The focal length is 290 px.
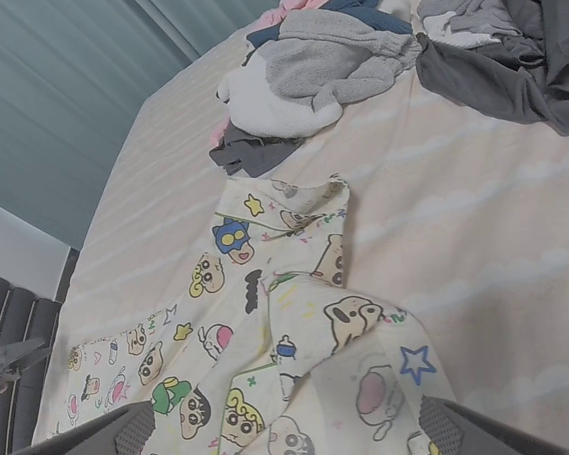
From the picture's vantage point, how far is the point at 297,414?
18.6 cm

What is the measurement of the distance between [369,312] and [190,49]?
4.546 ft

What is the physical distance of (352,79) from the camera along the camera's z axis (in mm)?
344

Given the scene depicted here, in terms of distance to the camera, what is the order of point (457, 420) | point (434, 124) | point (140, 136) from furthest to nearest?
point (140, 136) → point (434, 124) → point (457, 420)

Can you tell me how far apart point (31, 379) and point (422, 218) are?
6.692 feet

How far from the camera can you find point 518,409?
0.122m

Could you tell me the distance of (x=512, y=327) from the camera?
0.151 meters

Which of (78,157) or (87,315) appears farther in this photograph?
(78,157)

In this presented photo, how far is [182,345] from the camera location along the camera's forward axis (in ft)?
0.890

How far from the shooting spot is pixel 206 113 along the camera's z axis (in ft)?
2.070

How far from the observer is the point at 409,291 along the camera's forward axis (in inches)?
7.97

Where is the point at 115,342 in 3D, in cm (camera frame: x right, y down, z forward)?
(-24.2, 15.9, 35.1)

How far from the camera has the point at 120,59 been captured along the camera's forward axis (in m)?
1.131

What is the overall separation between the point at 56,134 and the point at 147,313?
1584 mm

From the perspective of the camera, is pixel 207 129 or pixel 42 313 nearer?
pixel 207 129

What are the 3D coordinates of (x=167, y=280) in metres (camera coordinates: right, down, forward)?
(-0.159, 0.070, 0.366)

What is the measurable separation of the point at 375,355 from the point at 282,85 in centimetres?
31.5

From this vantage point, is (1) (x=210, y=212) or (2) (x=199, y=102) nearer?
(1) (x=210, y=212)

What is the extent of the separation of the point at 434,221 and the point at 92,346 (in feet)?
1.647

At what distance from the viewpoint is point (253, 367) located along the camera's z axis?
21.1 cm

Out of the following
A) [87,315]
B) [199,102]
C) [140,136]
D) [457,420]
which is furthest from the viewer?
[140,136]

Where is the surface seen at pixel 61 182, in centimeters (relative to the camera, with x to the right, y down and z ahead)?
(-140.9, -32.3, 153.5)

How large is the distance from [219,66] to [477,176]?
2.714ft
